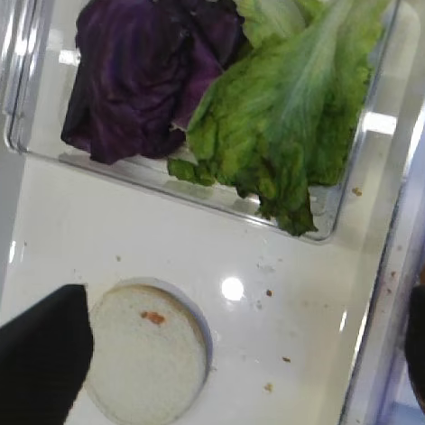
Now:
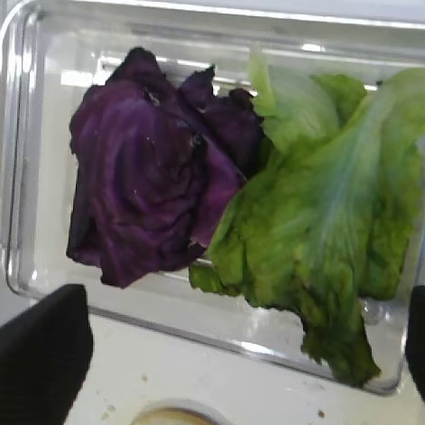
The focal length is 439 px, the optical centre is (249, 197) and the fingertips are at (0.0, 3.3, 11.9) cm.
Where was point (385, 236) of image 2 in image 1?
[334, 131]
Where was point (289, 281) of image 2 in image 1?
[251, 154]
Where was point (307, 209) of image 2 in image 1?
[272, 89]
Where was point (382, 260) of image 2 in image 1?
[329, 150]
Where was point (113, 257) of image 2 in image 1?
[102, 140]
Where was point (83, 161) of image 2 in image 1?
[85, 51]
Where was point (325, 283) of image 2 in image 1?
[280, 158]
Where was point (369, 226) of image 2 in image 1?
[321, 115]
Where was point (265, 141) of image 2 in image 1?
[244, 45]
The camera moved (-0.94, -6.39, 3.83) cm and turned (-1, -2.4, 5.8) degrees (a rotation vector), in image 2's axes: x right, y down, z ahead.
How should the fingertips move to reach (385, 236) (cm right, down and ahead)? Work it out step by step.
In image 1: (334, 131)
Lens distortion: small
With the camera's turn undone = (334, 131) rotated by (1, 2.4, -5.8) degrees = (346, 113)
Parallax in y = 113 - 236 = -123 px
Pixels from centre = 113 - 197 = -84 px
Depth = (focal length · move down - pixels from centre · move ahead) / parallax = (439 · (-6.39) - (-84) · 3.83) / (-123) = (-2805.21 - (-321.72)) / (-123) = -2483.49 / (-123) = 20.2 cm
Right of the camera = (x - centre x) · depth / focal length = (385 - 249) · 20.2 / 439 = 6.3 cm
Down from the camera = (y - centre y) · depth / focal length = (236 - 197) · 20.2 / 439 = 1.8 cm
Offset = (right, down, depth) - fingertips = (6.3, 1.8, 20.2) - (0.0, 3.3, 11.9) = (6.3, -1.5, 8.3) cm
If I closed now, would that point be between the fingertips? no
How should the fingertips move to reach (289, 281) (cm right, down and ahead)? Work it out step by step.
In image 1: (251, 154)
Lens distortion: small
With the camera's turn undone = (251, 154) rotated by (1, 2.4, -5.8) degrees = (265, 145)
Parallax in y = 145 - 281 = -136 px
Pixels from centre = 145 - 197 = -52 px
Depth = (focal length · move down - pixels from centre · move ahead) / parallax = (439 · (-6.39) - (-52) · 3.83) / (-136) = (-2805.21 - (-199.16)) / (-136) = -2606.05 / (-136) = 19.2 cm
Right of the camera = (x - centre x) · depth / focal length = (289 - 249) · 19.2 / 439 = 1.7 cm
Down from the camera = (y - centre y) · depth / focal length = (281 - 197) · 19.2 / 439 = 3.7 cm
Offset = (right, down, depth) - fingertips = (1.7, 3.7, 19.2) - (0.0, 3.3, 11.9) = (1.7, 0.4, 7.3) cm
If I closed now, would that point be between the fingertips? no
